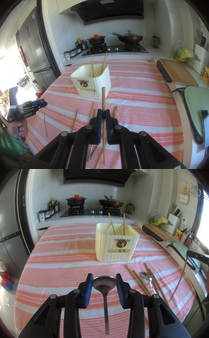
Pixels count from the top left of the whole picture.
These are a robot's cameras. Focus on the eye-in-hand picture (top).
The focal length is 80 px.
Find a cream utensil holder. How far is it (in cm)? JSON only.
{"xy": [91, 84], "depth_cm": 31.8}
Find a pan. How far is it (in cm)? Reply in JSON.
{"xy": [130, 37], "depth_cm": 66.1}
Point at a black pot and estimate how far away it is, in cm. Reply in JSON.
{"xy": [96, 39], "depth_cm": 81.2}
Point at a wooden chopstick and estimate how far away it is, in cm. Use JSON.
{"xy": [103, 98], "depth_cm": 13.8}
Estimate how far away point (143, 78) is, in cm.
42.6
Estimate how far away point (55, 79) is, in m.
1.03
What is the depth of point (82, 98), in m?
0.40
